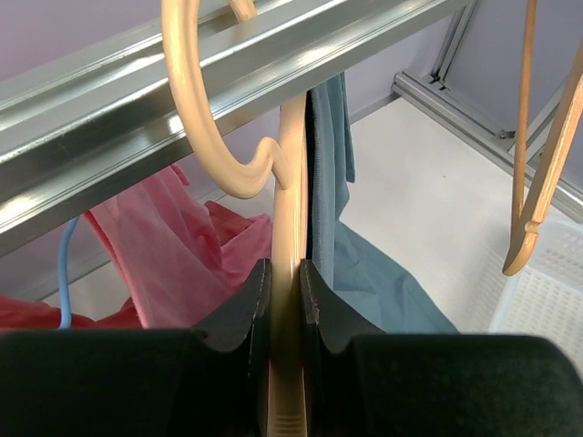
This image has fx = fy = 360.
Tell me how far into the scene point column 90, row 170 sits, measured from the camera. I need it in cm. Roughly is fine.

10 cm.

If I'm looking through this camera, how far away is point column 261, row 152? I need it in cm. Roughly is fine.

11 cm.

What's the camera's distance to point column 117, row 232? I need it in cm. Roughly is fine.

21 cm.

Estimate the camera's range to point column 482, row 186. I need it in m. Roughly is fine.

0.69 m.

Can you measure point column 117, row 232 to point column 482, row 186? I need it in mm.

676 mm.

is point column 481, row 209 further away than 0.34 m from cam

Yes.

